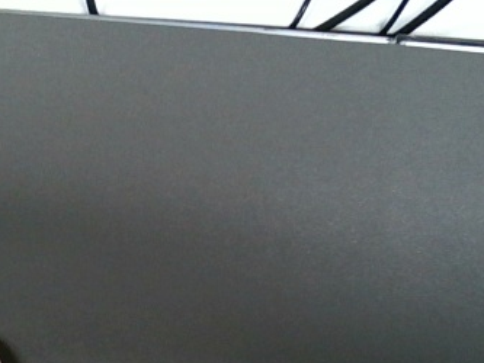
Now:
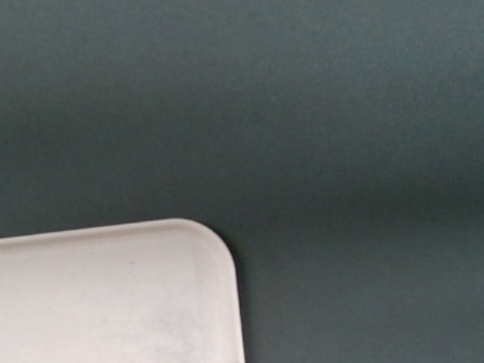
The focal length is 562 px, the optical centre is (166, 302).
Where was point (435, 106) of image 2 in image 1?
[247, 259]
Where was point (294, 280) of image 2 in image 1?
out of view
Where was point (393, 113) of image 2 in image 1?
[202, 258]
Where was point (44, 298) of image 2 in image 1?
out of view
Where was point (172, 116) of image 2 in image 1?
out of view
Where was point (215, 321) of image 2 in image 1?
out of view
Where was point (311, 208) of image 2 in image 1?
[101, 339]
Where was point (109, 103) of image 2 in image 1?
out of view
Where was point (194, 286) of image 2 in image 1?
out of view
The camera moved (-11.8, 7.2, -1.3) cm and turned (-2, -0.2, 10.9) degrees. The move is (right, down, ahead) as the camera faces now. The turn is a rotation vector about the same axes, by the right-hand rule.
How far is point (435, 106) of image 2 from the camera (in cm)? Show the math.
In image 1: (247, 259)
Lens distortion: small
Corrected for the turn = (247, 259) rotated by (2, 0.2, -10.9) degrees = (238, 224)
Parallax in x = 238 − 435 = -197 px
Pixels from centre = 238 − 166 = 72 px
Depth = (focal length × move right − pixels from centre × move ahead) / parallax = (562 × (-11.8) − 72 × (-1.3)) / (-197) = (-6631.6 − (-93.6)) / (-197) = -6538 / (-197) = 33.2 cm
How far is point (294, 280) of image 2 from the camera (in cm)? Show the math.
In image 1: out of view, so can't triangulate
Depth ≈ 33.4 cm
